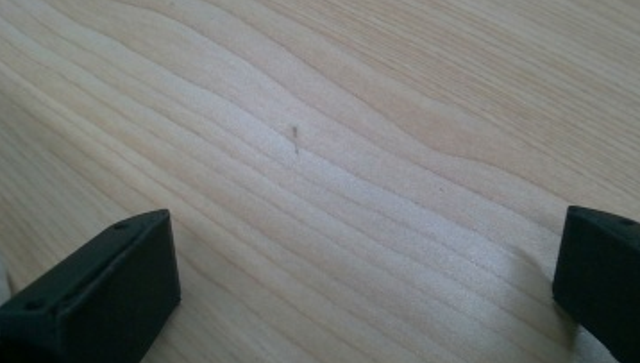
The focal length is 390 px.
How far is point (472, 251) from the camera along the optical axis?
11.9cm

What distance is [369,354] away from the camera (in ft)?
0.363

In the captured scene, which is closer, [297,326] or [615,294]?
[615,294]

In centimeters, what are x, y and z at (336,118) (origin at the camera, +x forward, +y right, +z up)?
(13.9, 0.6, 2.2)

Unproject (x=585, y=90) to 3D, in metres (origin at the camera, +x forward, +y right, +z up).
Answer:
(0.138, 0.097, 0.033)

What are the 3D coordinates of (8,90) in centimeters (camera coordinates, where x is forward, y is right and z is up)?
(14.9, -11.7, 3.4)

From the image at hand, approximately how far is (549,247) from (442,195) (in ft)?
0.120

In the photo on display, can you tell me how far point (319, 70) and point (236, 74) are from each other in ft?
0.101

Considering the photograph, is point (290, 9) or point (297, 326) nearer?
point (297, 326)

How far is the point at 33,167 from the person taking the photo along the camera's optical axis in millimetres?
137

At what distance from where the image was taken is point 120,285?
2.72 inches

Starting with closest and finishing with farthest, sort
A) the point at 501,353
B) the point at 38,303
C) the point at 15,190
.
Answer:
the point at 38,303 → the point at 501,353 → the point at 15,190

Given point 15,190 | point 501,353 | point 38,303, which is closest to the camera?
point 38,303

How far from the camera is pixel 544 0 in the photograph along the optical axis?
0.154 metres

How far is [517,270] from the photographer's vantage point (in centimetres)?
11.7

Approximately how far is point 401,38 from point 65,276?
0.439 ft

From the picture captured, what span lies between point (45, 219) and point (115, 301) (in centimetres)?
8.4

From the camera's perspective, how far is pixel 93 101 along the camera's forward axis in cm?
14.6

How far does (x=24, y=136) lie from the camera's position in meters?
0.142

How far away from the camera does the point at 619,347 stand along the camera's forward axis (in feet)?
0.235

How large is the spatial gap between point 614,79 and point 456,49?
5.8cm

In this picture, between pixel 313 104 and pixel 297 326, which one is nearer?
pixel 297 326

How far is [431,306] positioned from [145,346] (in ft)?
0.255
